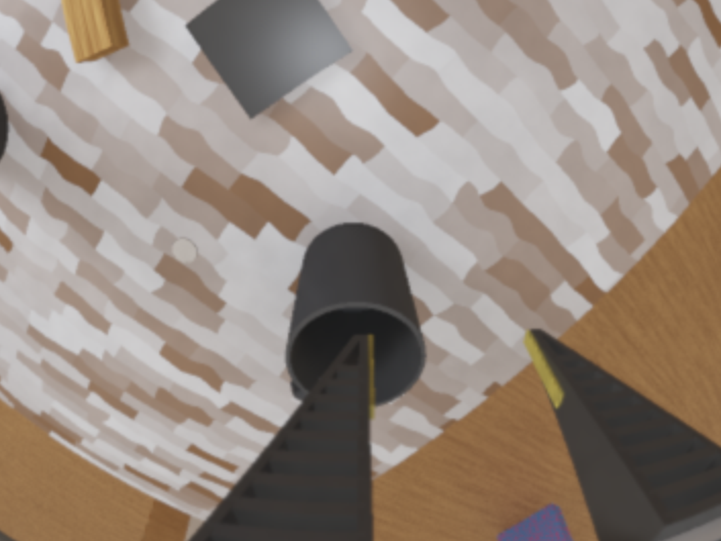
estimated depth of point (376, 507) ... 179.1 centimetres
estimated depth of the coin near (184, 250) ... 33.1 centimetres
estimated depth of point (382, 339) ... 31.5 centimetres
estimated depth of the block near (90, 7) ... 21.3 centimetres
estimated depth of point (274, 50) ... 25.6 centimetres
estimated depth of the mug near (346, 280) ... 24.7 centimetres
